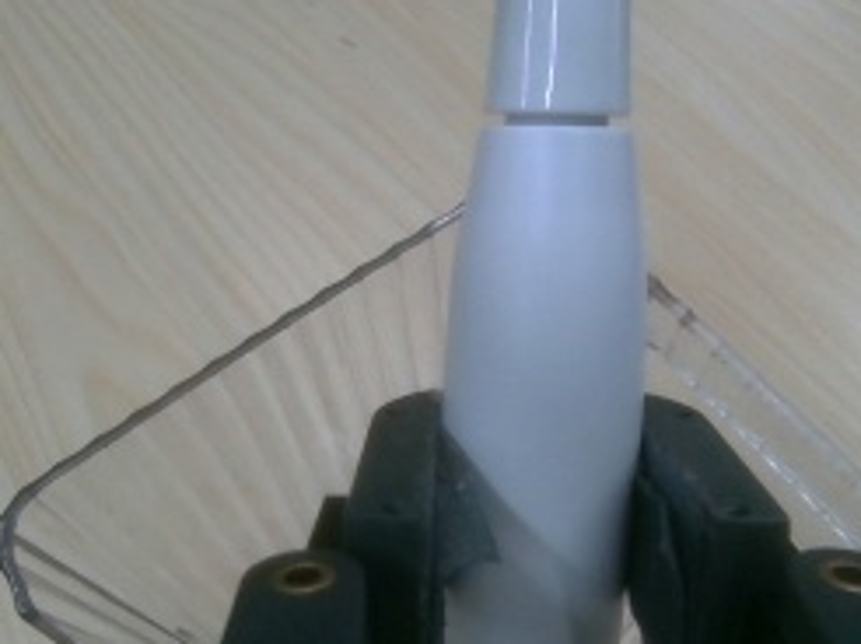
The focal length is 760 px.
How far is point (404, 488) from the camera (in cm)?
7.8
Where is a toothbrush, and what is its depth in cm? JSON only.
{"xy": [540, 400], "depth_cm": 8.4}
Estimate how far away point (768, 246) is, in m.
0.26
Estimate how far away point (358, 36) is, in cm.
31.6
